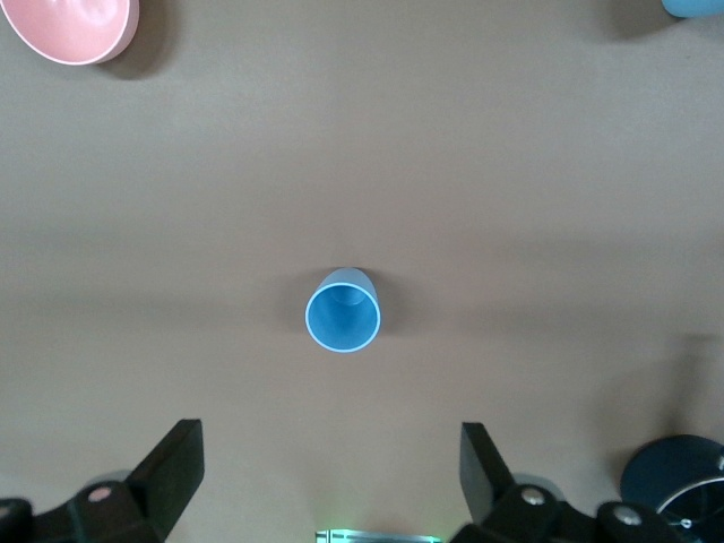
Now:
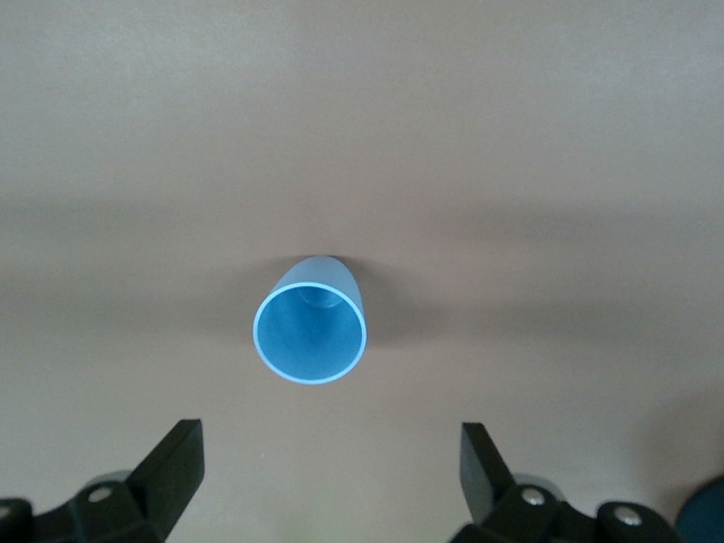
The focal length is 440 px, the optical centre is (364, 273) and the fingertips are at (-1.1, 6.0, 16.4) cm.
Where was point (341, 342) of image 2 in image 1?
[362, 327]
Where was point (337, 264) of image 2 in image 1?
[360, 273]
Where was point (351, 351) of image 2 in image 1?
[369, 333]
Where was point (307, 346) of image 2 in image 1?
[338, 331]
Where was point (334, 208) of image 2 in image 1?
[359, 234]
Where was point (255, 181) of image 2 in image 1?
[302, 215]
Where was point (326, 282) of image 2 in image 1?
[354, 283]
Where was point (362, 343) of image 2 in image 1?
[377, 327]
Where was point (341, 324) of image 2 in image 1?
[362, 315]
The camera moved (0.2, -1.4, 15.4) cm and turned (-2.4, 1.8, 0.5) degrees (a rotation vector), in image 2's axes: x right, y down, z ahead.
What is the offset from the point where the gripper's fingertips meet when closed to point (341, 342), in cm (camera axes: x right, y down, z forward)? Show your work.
In image 1: (362, 327)
Lens distortion: small
Without the rotation = (362, 327) rotated by (2.4, -1.8, -0.5) degrees = (349, 308)
Disparity in y = 308 - 342 = -34 px
Pixels from centre = 308 - 273 = 35 px
Depth = (focal length * move down - pixels from centre * move ahead) / disparity = (440 * (-1.4) - 35 * 15.4) / (-34) = (-616 - 539) / (-34) = -1155 / (-34) = 34.0 cm
Right of the camera = (x - centre x) * depth / focal length = (341 - 364) * 34.0 / 440 = -1.8 cm
Down from the camera = (y - centre y) * depth / focal length = (342 - 273) * 34.0 / 440 = 5.3 cm
Offset = (right, down, depth) - fingertips = (-1.8, 5.3, 34.0) - (-1.1, 6.0, 16.4) = (-0.7, -0.7, 17.6) cm
Is that point where the fingertips would close? no
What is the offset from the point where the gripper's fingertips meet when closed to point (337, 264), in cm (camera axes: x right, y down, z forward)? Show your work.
In image 1: (360, 273)
Lens distortion: small
Without the rotation = (360, 273) rotated by (2.4, -1.8, -0.5) degrees = (346, 255)
Disparity in x = 346 - 337 = 9 px, too small to triangulate
Depth by eye ≈ 38.0 cm
Right of the camera = (x - centre x) * depth / focal length = (337 - 364) * 38.0 / 440 = -2.3 cm
Down from the camera = (y - centre y) * depth / focal length = (264 - 273) * 38.0 / 440 = -0.8 cm
Offset = (right, down, depth) - fingertips = (-2.3, -0.8, 38.0) - (-1.1, 6.0, 16.4) = (-1.2, -6.8, 21.6) cm
Is that point where the fingertips would close? no
